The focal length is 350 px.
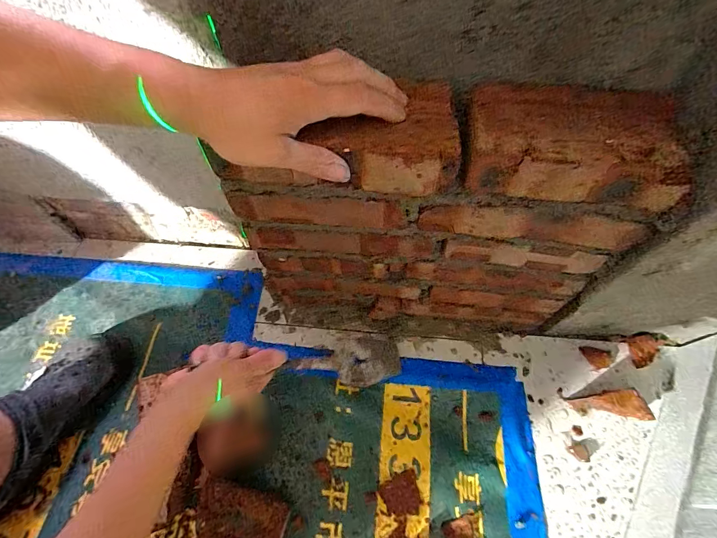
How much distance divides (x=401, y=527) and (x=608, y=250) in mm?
403

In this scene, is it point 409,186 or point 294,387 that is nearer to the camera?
point 409,186

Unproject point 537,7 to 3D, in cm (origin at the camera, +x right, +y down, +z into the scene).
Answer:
(13.9, -20.2, 27.1)

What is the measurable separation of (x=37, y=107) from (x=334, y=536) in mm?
515

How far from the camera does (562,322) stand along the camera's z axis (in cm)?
50.4

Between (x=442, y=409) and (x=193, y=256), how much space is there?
0.505 metres

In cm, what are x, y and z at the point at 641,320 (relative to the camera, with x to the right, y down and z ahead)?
(39.7, 7.2, 49.1)

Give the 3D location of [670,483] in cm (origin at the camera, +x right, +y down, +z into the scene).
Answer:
(37.5, 25.8, 42.0)

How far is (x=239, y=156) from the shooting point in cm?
26.9

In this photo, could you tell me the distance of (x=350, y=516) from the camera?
1.463 feet

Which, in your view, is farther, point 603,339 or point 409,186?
point 603,339

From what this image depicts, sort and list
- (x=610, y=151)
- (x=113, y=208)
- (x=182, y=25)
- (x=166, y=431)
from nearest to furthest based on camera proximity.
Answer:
(x=610, y=151), (x=182, y=25), (x=166, y=431), (x=113, y=208)

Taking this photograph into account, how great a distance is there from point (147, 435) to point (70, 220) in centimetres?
50.8

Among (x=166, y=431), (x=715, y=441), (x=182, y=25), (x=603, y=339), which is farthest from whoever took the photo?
(x=603, y=339)

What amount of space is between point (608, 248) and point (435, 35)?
0.854 ft

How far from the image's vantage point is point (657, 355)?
20.88 inches

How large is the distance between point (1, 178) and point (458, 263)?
0.689 m

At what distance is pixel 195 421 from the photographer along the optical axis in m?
0.355

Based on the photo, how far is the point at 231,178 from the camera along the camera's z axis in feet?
1.070

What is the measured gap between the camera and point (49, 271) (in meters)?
0.651

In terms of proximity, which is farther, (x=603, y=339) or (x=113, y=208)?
(x=113, y=208)

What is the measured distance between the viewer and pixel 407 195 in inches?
12.57

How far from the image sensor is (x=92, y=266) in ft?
2.133
